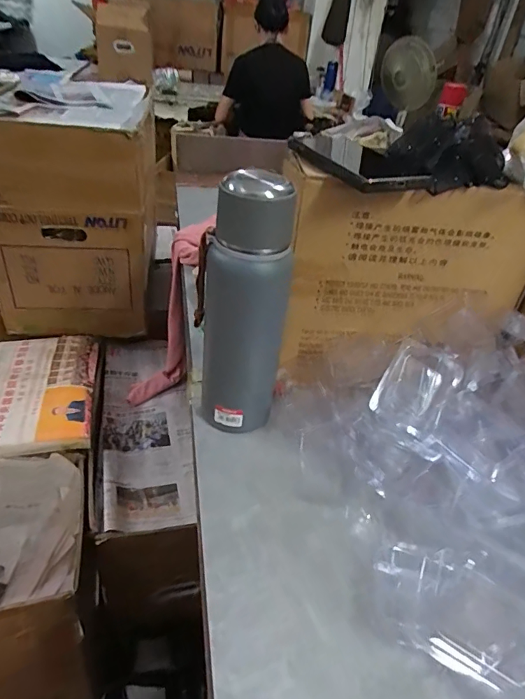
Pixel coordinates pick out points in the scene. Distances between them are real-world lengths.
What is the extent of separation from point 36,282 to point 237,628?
960mm

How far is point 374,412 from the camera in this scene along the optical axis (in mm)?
487

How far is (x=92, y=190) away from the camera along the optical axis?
1.002 metres

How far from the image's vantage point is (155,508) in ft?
2.768

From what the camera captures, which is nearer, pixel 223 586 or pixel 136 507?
pixel 223 586

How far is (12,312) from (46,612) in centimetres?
71.1

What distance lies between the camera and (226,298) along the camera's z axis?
0.435 metres

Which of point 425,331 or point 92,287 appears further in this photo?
point 92,287

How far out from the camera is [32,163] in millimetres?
939

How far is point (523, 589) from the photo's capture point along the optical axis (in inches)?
15.23

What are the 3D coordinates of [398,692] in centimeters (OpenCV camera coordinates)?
(10.0, 25.3, 33.2)

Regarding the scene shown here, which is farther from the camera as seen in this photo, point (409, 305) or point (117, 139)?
point (117, 139)

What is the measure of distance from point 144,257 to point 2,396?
428 millimetres

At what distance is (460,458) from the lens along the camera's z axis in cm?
45.0

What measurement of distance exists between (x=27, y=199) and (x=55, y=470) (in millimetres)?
615

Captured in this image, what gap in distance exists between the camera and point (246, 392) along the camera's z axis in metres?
0.498

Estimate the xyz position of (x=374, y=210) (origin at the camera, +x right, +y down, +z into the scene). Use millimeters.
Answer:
(116, -144, 466)

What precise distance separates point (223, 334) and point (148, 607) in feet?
2.484

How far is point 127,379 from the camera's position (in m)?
1.133

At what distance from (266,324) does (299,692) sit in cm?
30.2

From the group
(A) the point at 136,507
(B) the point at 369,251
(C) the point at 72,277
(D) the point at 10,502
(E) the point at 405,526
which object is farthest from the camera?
(C) the point at 72,277

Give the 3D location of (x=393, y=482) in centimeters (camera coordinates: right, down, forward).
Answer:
(13.3, 13.6, 45.9)

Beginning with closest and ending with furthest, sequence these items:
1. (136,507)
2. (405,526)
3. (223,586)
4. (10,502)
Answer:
(223,586) < (405,526) < (136,507) < (10,502)
